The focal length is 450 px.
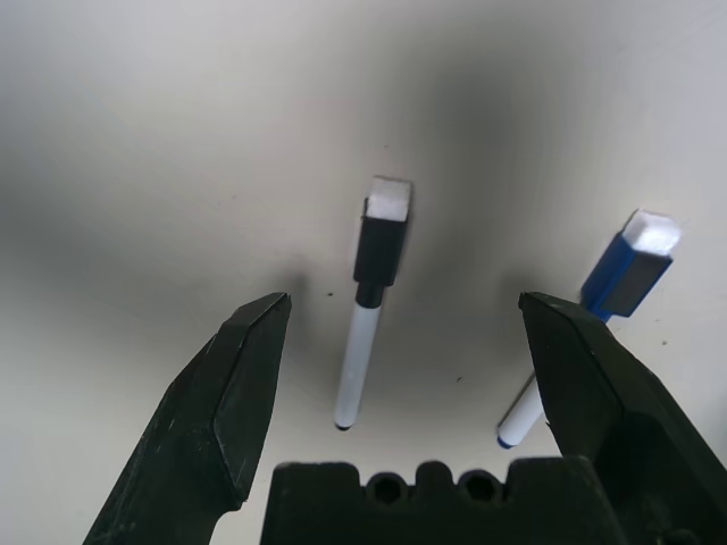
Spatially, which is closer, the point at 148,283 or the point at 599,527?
the point at 599,527

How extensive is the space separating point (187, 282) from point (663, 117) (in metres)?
0.136

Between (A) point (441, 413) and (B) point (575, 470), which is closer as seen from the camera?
(B) point (575, 470)

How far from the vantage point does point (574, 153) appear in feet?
0.361

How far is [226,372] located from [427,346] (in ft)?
0.275

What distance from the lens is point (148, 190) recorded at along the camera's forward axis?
123 mm

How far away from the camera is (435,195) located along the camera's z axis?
119 mm

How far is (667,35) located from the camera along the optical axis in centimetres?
9.4

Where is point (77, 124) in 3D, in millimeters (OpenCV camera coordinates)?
(-70, -36, 113)

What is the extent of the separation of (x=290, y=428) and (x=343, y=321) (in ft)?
0.215

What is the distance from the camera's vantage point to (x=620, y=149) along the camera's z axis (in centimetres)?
10.9

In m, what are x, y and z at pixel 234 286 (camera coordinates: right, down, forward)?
(-0.038, 0.006, 0.142)

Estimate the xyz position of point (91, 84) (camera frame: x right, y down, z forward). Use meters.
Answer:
(-0.063, -0.044, 0.107)

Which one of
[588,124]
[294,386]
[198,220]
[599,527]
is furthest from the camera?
[294,386]

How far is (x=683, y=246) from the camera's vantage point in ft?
0.405

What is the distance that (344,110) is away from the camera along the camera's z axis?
0.107 m

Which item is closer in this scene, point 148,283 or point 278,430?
point 148,283

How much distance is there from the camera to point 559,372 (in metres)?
0.100

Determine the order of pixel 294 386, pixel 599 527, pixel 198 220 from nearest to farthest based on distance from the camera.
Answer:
pixel 599 527 → pixel 198 220 → pixel 294 386

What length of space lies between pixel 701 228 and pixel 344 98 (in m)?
0.101

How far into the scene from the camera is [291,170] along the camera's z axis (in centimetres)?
11.7

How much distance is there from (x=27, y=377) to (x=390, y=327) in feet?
0.474

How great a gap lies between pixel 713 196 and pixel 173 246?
14.8cm
